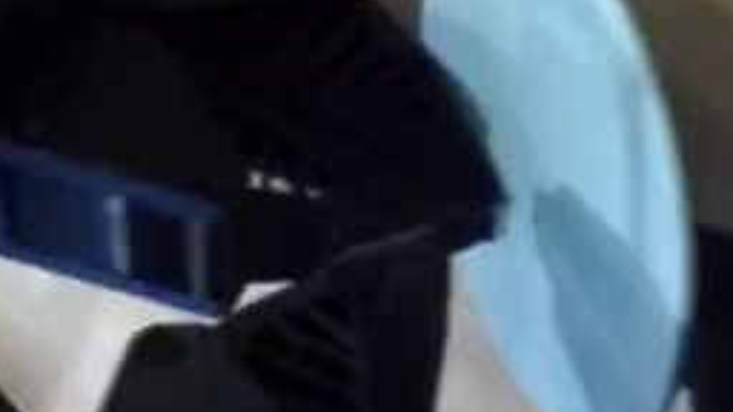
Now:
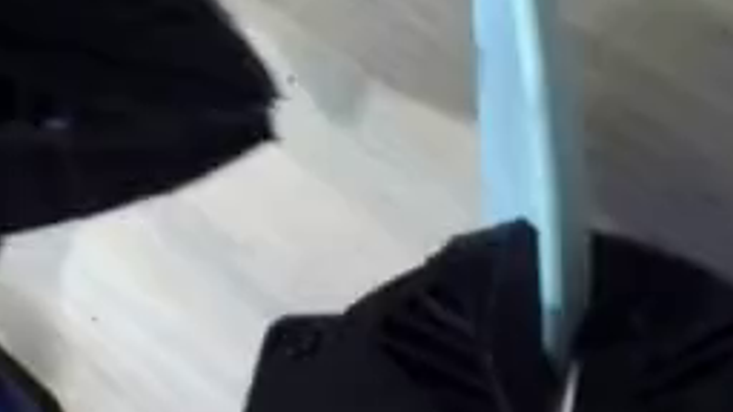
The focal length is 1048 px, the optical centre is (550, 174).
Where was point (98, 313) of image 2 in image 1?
[89, 359]
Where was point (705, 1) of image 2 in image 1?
[706, 89]
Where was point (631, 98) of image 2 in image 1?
hidden
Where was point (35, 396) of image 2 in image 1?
out of view
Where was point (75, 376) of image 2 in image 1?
out of view
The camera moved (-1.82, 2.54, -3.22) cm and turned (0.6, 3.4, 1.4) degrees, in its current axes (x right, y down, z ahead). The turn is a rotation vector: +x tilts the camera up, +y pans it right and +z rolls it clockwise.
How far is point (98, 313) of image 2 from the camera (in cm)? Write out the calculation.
In image 1: (89, 359)
Lens distortion: small
Without the rotation = (89, 359) rotated by (-0.6, -3.4, -1.4) degrees = (17, 388)
Disparity in x = 17 - 98 = -81 px
Pixels from centre = 17 - 550 = -533 px
Depth = (focal length * move right - pixels from centre * move ahead) / disparity = (1048 * (-1.82) - (-533) * (-3.22)) / (-81) = (-1907.36 - 1716.26) / (-81) = -3623.62 / (-81) = 44.7 cm
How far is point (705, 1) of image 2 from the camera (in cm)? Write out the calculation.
In image 1: (706, 89)
Lens distortion: small
Without the rotation = (706, 89) rotated by (-0.6, -3.4, -1.4) degrees = (641, 98)
Disparity in y = 98 - 1 = 97 px
Pixels from centre = 98 - 174 = -76 px
Depth = (focal length * move down - pixels from centre * move ahead) / disparity = (1048 * 2.54 - (-76) * (-3.22)) / 97 = (2661.92 - 244.72) / 97 = 2417.2 / 97 = 24.9 cm
